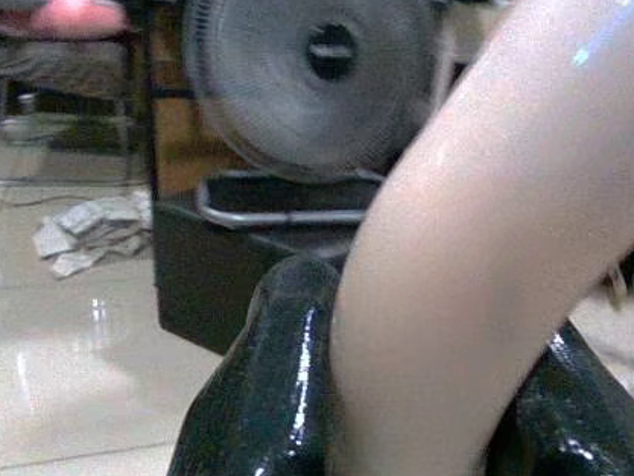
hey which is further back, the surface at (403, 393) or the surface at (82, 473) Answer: The surface at (82, 473).
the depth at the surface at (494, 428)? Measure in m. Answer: 0.062m.
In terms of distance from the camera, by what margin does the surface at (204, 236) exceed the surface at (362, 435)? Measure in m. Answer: 1.006m.
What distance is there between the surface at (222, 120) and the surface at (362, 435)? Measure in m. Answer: 0.965m.
